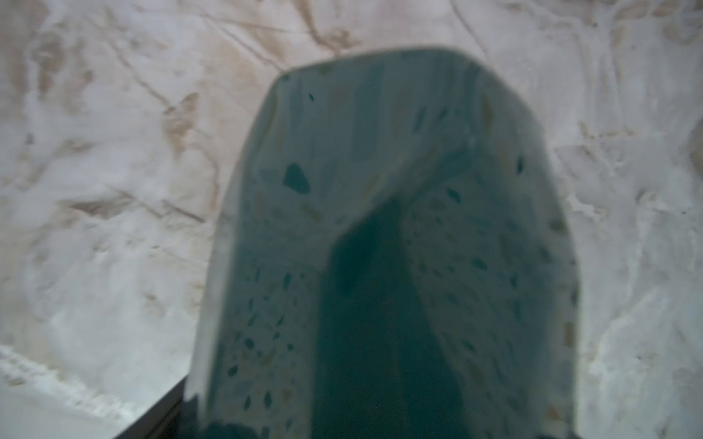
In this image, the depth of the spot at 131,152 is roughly 94 mm.
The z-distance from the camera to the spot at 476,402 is 75 mm.
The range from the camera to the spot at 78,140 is 92 mm.
